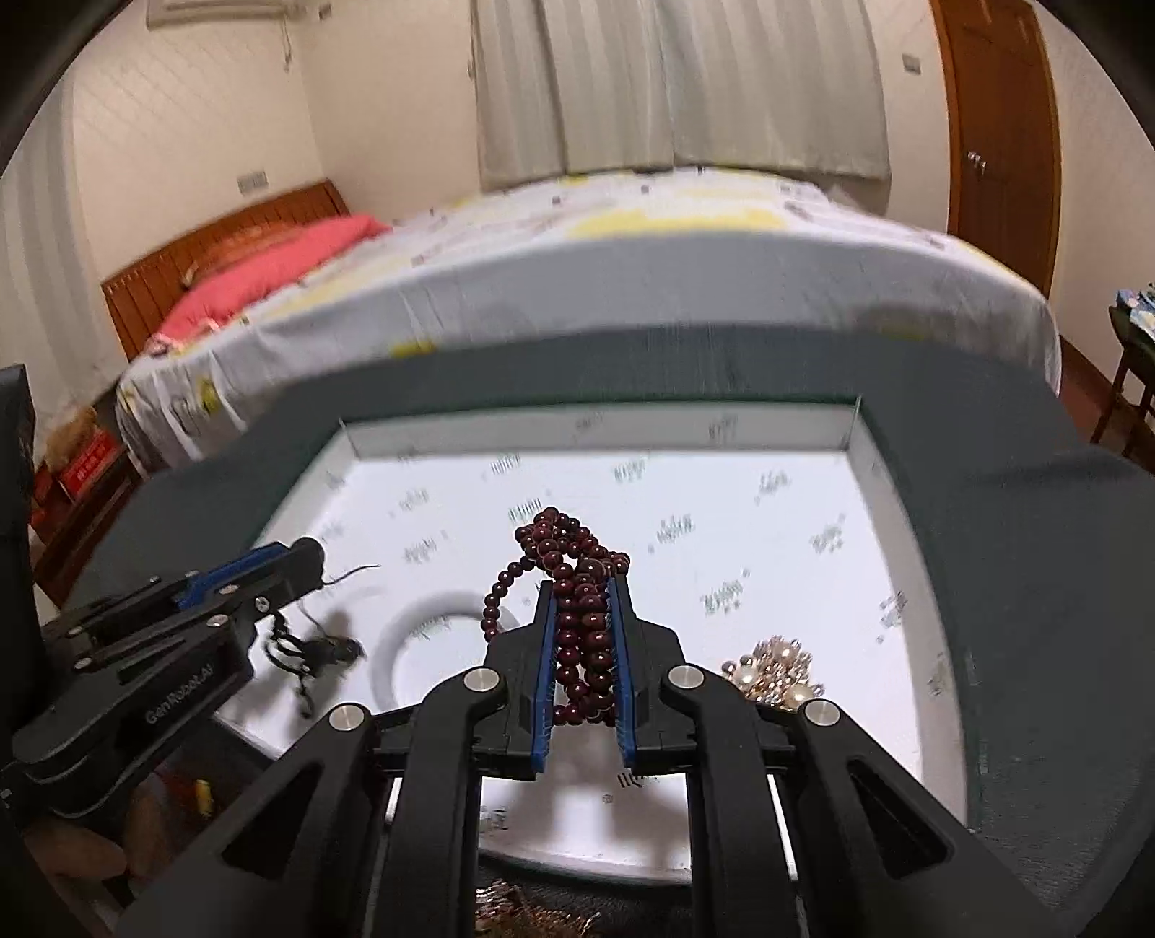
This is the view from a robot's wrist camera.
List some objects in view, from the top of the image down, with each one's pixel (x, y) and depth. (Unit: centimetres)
1. bed: [608, 250], 41.0 cm
2. gold jewelry: [776, 673], 13.5 cm

